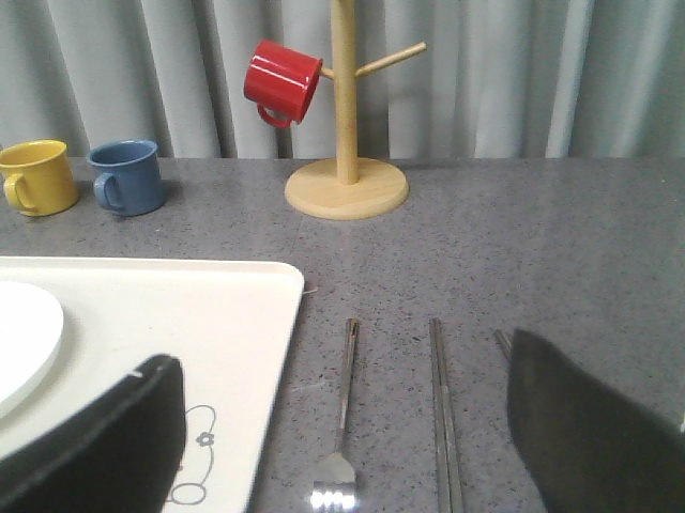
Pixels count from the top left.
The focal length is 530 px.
the round white plate at (32,315) axial distance ahead of gripper (metres)	0.293
the round white plate at (32,315) left/right of gripper	left
